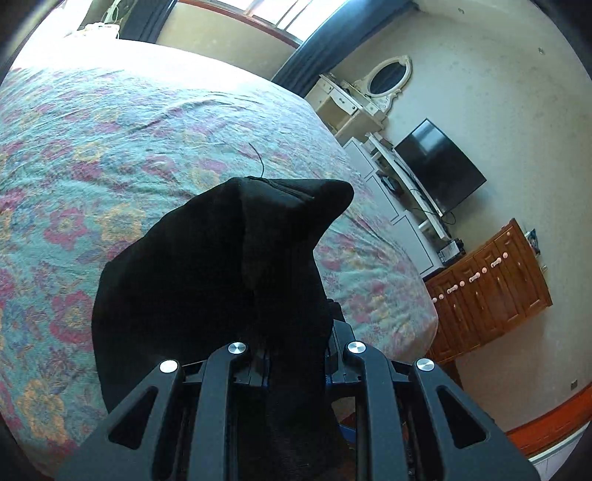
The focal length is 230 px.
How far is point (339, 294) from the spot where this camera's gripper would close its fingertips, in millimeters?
328

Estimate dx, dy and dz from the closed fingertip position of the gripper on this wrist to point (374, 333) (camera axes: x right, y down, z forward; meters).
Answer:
(0.166, 0.150, 0.308)

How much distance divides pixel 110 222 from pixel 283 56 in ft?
9.97

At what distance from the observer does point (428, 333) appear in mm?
621

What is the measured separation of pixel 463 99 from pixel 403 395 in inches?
98.46

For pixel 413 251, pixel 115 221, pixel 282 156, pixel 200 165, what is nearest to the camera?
pixel 115 221

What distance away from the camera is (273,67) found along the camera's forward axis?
2.23 meters

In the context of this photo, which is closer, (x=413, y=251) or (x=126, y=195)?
(x=126, y=195)

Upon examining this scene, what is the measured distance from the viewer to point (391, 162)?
1.71 meters

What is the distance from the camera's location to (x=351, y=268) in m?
0.52

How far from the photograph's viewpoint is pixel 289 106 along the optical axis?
106.2cm

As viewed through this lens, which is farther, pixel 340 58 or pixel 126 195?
pixel 340 58

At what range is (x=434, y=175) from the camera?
59.28 inches

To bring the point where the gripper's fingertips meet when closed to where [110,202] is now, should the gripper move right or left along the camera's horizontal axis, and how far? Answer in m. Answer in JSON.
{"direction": "left", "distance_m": 0.276}

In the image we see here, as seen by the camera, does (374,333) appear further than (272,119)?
No

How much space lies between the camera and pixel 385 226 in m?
0.85

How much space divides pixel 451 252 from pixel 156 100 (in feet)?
6.19

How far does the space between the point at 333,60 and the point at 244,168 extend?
2816 millimetres

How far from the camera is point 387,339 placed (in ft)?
1.50

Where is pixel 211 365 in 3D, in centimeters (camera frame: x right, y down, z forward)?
(-2.9, 4.1, 6.7)

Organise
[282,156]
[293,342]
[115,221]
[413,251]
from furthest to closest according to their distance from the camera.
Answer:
[413,251] → [282,156] → [115,221] → [293,342]

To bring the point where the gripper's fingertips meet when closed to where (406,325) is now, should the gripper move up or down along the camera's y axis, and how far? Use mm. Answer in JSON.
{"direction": "down", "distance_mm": 178}

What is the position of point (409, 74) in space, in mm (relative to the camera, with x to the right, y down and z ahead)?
(1264, -1941, 1753)

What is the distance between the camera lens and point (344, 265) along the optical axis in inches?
20.13

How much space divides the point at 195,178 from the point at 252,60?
2.78 metres

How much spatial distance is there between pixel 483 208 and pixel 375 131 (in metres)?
1.38

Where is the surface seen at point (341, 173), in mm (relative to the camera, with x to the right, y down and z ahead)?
(179, -295, 864)
